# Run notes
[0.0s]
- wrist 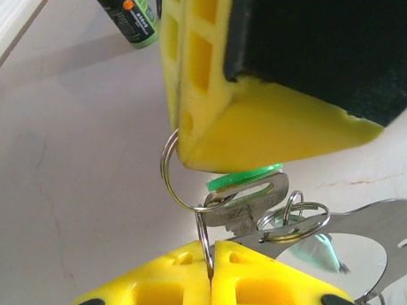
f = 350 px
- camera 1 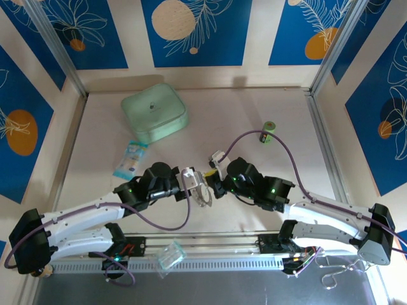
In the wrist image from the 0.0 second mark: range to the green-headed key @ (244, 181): 0.095 m
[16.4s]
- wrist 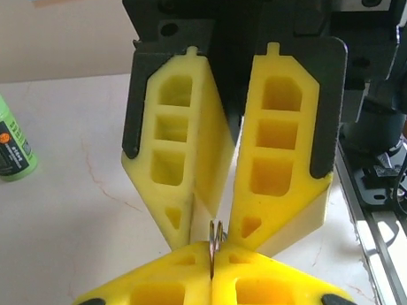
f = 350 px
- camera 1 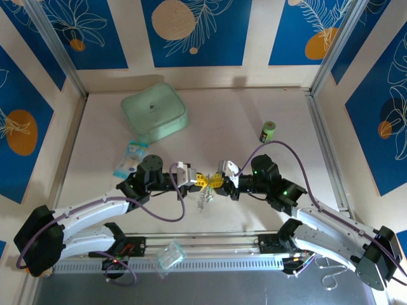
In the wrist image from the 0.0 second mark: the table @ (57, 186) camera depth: 0.388 m
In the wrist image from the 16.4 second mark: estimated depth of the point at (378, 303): 0.280 m
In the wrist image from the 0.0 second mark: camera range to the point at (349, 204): 0.256 m
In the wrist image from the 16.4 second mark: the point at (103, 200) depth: 0.399 m
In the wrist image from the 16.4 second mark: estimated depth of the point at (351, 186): 0.372 m
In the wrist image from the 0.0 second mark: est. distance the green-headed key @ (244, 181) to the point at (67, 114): 0.404 m
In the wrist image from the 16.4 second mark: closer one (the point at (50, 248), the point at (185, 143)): the point at (185, 143)
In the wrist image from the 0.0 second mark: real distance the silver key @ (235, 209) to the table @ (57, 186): 0.334 m
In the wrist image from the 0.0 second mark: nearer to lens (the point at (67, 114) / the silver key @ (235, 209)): the silver key @ (235, 209)
